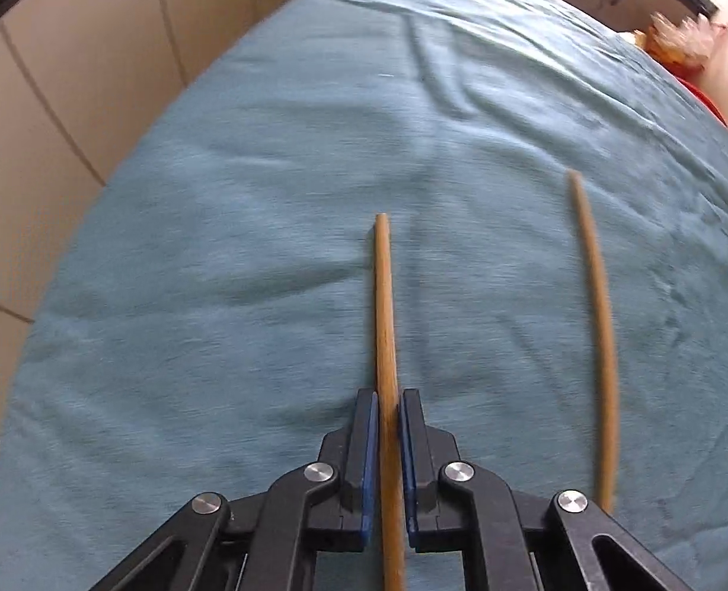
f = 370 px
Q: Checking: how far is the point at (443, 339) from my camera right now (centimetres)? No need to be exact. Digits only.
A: 14
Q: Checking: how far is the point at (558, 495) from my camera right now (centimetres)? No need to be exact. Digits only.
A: 6
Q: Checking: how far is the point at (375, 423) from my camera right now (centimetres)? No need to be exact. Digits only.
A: 10
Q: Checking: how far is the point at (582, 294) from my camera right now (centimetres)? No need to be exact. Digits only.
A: 15
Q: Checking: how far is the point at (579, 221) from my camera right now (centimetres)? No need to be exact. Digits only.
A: 16
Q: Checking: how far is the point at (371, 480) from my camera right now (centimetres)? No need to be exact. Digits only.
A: 8
